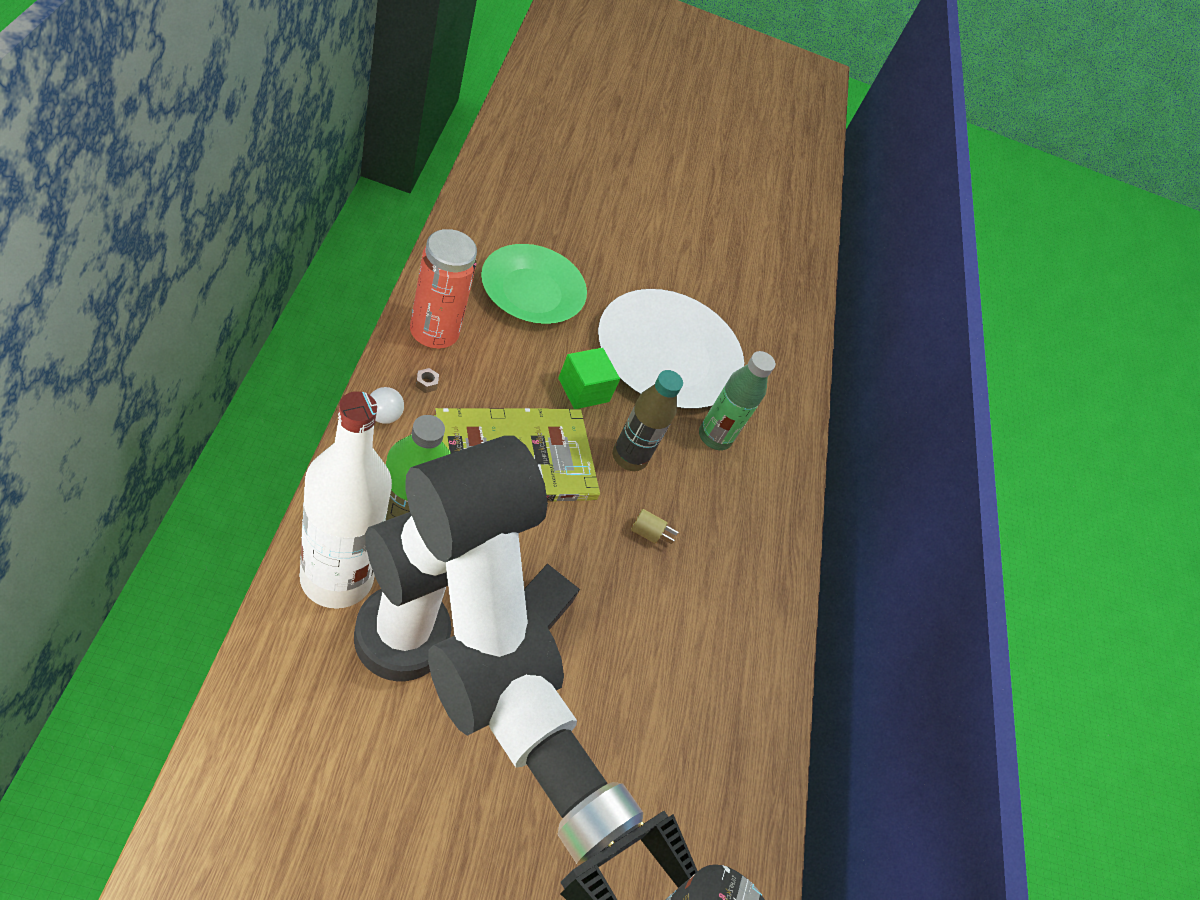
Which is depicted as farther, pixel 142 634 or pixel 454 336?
pixel 142 634

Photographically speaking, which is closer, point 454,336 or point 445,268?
point 445,268

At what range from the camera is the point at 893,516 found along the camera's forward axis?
118.7 centimetres

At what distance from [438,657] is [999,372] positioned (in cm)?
230.4

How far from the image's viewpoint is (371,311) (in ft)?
7.067

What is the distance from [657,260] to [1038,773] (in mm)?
1338

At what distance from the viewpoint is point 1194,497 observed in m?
2.570

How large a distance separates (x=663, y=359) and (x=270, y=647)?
2.096 feet

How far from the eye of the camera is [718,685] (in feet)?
3.496

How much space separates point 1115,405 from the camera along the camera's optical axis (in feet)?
8.860

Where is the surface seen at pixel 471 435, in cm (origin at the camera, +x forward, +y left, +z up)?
(114.7, 15.3, 1.7)

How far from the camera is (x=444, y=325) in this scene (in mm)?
1186

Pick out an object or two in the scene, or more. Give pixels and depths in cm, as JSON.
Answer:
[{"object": "plug", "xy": [652, 527], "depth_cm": 112.9}, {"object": "nut", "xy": [426, 385], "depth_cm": 117.2}]

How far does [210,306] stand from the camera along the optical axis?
162.2 centimetres

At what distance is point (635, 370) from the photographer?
1.290 meters

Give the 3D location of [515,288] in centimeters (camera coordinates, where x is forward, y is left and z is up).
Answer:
(131.9, 11.6, 22.2)

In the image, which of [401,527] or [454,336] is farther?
[454,336]

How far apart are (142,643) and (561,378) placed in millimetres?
909
